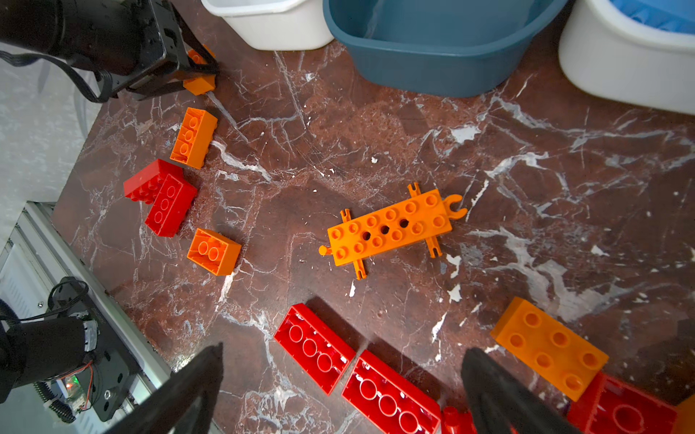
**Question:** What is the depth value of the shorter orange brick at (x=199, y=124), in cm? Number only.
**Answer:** 29.5

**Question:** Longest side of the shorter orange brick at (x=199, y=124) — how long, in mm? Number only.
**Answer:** 65

